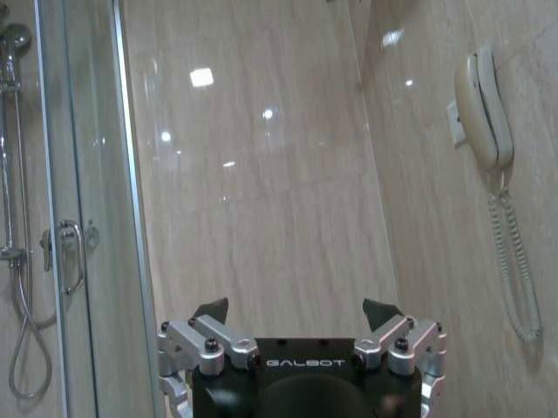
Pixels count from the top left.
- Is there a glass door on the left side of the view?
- Yes, there is a glass door on the left.
- Not the pixel distance, the real one: how far is pixel x=322, y=133 from the wall phone near x=487, y=109? A rough figure will do.
- 0.8 m
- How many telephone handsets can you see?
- There is one telephone handset.
- Say the depth of the wall phone near x=487, y=109. A rough figure will do.
- 0.6 m
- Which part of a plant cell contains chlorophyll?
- The chloroplasts
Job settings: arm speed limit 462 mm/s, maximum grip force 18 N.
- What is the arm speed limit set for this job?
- The arm speed limit is 462 mm/s.
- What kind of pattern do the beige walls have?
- Faint marble-like streaks
- From the camera, how far is pixel x=253, y=256? A rough figure will do.
- 1.3 m
- Guess how far pixel x=366, y=90 is from the lens. A rough figure will do.
- 1.3 m
